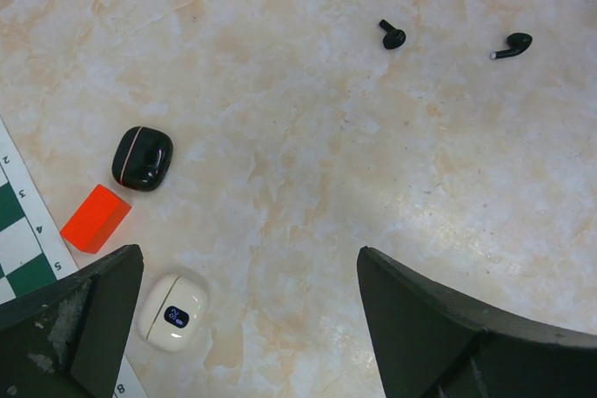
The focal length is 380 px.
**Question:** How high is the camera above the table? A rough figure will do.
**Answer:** Approx. 12 in.

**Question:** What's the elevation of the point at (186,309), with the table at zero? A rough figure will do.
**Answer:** Approx. 1 in.

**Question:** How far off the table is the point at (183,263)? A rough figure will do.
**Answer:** Approx. 0 in.

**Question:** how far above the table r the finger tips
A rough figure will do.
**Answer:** Approx. 6 in.

